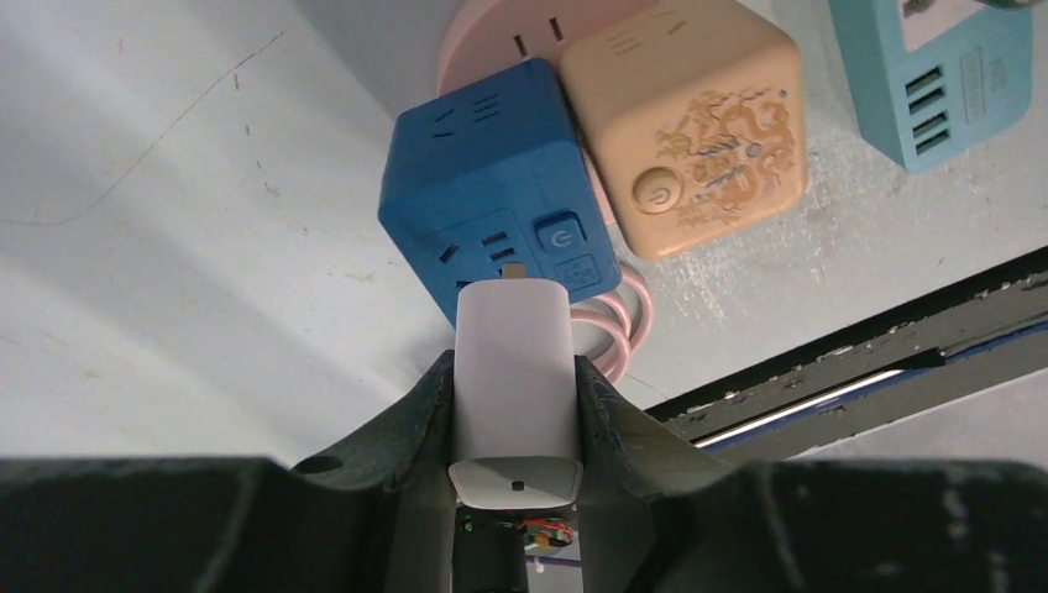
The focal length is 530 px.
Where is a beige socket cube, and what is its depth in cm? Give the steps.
Position in the image: (682, 80)
Edge pixels: (593, 157), (802, 75)
Size in pixels = √((802 − 593)² + (157 − 75)²) = 225 px
Physical size ≈ 5.6 cm
Distance from the camera = focal length × physical size ÷ size in pixels = 530 × 5.6 ÷ 225 = 13.2 cm
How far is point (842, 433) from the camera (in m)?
0.42
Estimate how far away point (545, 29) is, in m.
0.17
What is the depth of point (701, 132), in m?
0.14
